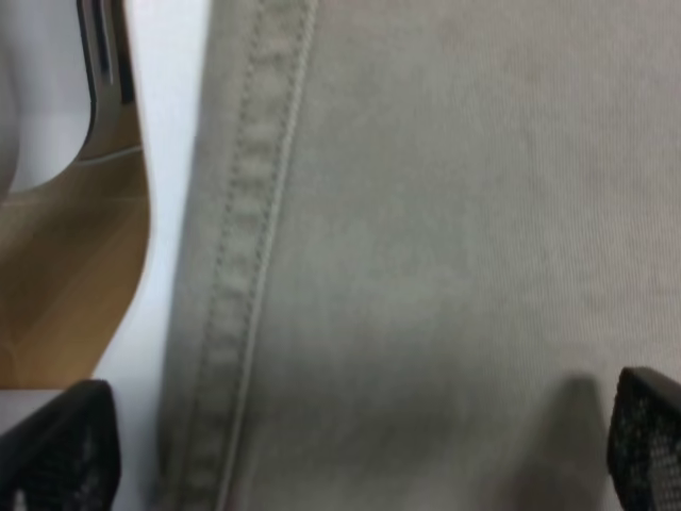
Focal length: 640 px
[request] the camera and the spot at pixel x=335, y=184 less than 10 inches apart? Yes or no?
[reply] yes
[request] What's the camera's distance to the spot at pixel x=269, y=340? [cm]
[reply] approximately 11.6 centimetres
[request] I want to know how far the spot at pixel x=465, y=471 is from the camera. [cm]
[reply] approximately 13.1 centimetres
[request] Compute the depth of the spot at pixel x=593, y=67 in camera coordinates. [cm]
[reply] approximately 11.4 centimetres
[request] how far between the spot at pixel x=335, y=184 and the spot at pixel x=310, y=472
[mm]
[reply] approximately 56 millimetres
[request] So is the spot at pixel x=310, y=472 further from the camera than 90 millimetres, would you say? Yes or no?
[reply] yes
